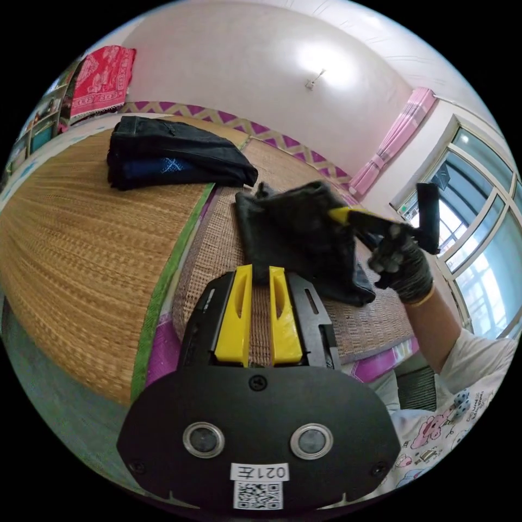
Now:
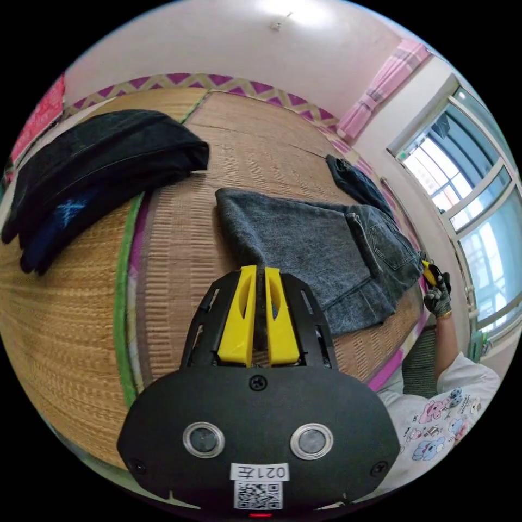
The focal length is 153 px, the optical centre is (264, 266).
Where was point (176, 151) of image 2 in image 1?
[239, 168]
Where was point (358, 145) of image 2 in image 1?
[365, 201]
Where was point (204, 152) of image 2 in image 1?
[255, 175]
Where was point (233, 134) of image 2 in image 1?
[268, 173]
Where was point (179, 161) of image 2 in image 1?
[239, 174]
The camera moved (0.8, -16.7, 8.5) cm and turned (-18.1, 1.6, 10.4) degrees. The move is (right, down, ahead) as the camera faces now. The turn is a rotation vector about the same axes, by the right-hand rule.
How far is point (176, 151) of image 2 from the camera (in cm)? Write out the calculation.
Same point in image 1: (239, 168)
Lens distortion: too large to triangulate
Depth ≈ 18.4 cm
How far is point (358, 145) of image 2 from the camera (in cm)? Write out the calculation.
Same point in image 1: (365, 201)
Lens distortion: too large to triangulate
Depth ≈ 115.1 cm
